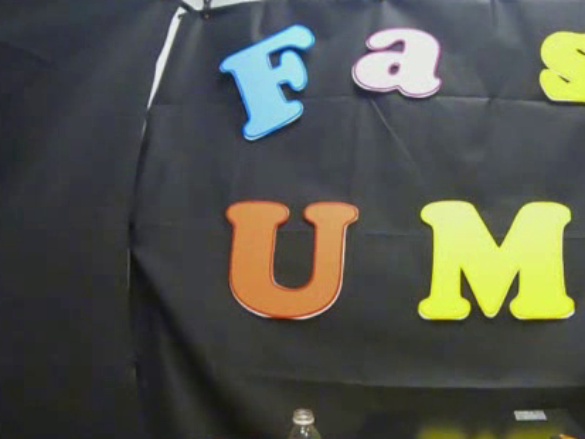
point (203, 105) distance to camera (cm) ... 113
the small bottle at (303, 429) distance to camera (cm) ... 55
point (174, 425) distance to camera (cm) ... 97
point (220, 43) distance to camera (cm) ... 118
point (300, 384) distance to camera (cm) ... 90
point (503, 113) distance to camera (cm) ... 93
